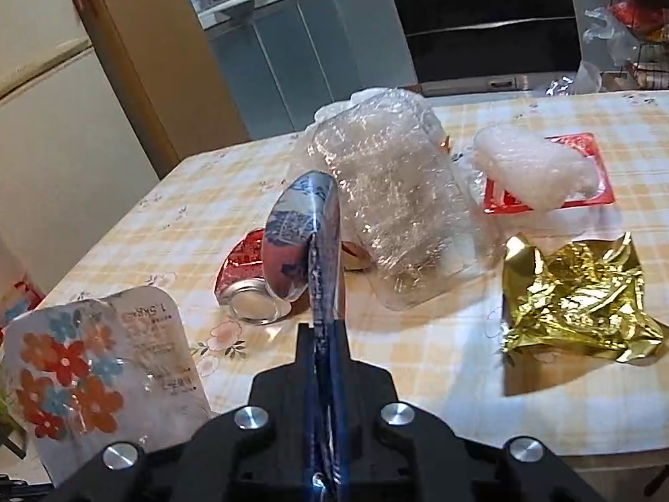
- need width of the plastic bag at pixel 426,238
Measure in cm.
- Approximately 10 cm
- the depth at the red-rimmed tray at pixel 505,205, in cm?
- Approximately 35 cm
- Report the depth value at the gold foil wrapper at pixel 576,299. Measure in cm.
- Approximately 27 cm
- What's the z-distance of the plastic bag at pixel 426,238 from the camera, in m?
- Approximately 0.33 m
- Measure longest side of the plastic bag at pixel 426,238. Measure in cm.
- Approximately 19 cm
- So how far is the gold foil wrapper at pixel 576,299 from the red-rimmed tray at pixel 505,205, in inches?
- Approximately 4 in
